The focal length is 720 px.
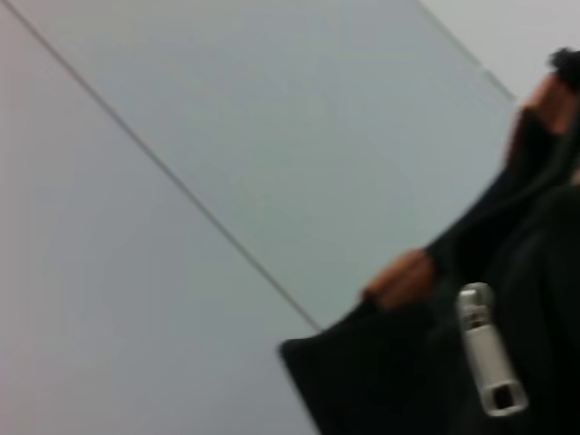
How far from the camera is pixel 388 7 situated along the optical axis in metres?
0.759

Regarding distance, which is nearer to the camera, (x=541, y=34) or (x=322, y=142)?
(x=322, y=142)

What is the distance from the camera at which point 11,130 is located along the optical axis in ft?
1.590

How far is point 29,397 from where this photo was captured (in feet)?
1.331

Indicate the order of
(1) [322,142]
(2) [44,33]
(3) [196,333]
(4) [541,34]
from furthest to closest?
(4) [541,34]
(1) [322,142]
(2) [44,33]
(3) [196,333]

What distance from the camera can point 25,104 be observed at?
50.0 centimetres

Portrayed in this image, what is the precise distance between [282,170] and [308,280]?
9.7 centimetres

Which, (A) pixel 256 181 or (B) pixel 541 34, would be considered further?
(B) pixel 541 34

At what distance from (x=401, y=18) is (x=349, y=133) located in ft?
0.622

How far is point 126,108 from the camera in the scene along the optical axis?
53.9cm

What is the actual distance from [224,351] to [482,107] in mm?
414

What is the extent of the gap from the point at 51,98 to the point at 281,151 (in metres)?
0.183

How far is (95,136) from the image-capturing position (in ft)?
1.685

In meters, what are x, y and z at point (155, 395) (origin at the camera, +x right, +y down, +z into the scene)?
(-0.083, 0.110, 0.441)

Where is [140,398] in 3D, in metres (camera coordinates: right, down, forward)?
(-0.091, 0.111, 0.435)

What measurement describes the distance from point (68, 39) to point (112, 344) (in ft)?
0.794

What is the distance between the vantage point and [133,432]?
42.3 centimetres

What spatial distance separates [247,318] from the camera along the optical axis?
1.631 feet

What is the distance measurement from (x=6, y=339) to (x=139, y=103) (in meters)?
0.211

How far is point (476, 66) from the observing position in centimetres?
78.1

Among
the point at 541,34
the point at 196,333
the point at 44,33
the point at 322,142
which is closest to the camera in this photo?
the point at 196,333

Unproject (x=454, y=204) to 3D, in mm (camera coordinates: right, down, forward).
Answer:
(147, -11, 657)

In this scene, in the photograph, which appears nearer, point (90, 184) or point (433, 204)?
point (90, 184)
